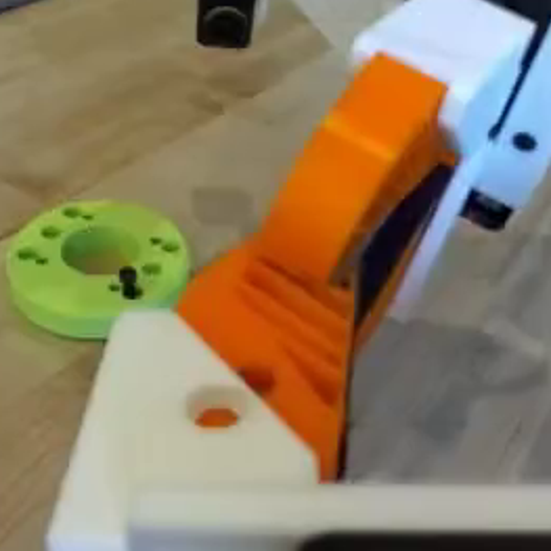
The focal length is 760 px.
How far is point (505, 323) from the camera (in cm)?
41.5
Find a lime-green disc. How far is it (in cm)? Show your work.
Pixel: (99, 256)
Opposite edges: (18, 303), (176, 226)
Apparent span = sqrt((176 - 18)^2 + (303 - 226)^2) = 176 px
Physical span: about 8.9 cm
Distance from the camera = focal length * physical span / apparent span = 760 * 8.9 / 176 = 38.4 cm
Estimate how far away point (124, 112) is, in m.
0.53
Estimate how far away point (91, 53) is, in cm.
58.6
